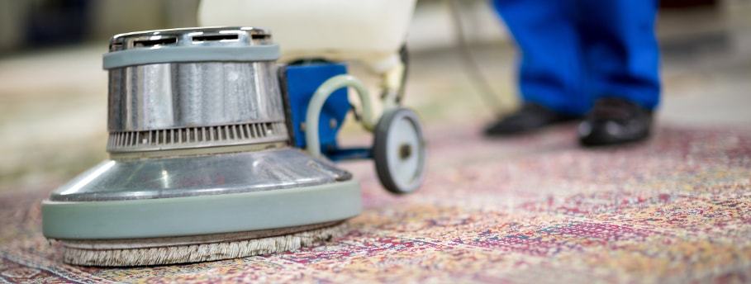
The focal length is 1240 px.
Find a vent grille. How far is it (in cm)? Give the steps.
Location: (196, 136)
Opposite edges: (106, 144), (285, 131)
Span in pixels = √((285 - 106)² + (144 - 131)²) = 179 px
Real span ≈ 25.7 cm
Distance from the camera = focal length × real span / span in pixels = 1240 × 25.7 / 179 = 178.0 cm
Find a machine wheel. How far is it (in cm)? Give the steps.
Location: (399, 151)
Opposite edges: (396, 107), (401, 193)
Span in pixels = √((401 - 396)² + (193 - 107)²) = 86 px
Real span ≈ 13.8 cm
Distance from the camera = focal length × real span / span in pixels = 1240 × 13.8 / 86 = 199.0 cm
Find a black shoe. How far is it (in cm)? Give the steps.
Location: (526, 120)
Opposite edges: (485, 129), (577, 116)
Span in pixels = √((577 - 485)² + (129 - 116)²) = 93 px
Real span ≈ 24.1 cm
Distance from the camera = focal length × real span / span in pixels = 1240 × 24.1 / 93 = 321.3 cm
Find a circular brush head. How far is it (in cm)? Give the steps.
Location: (198, 247)
Opposite edges: (64, 257), (347, 229)
Span in pixels = √((347 - 64)² + (257 - 229)²) = 284 px
Real span ≈ 40.0 cm
Distance from the camera = focal length × real span / span in pixels = 1240 × 40.0 / 284 = 174.6 cm
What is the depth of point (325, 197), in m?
1.799
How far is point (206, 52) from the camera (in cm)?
174.6
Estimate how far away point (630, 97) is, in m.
2.856
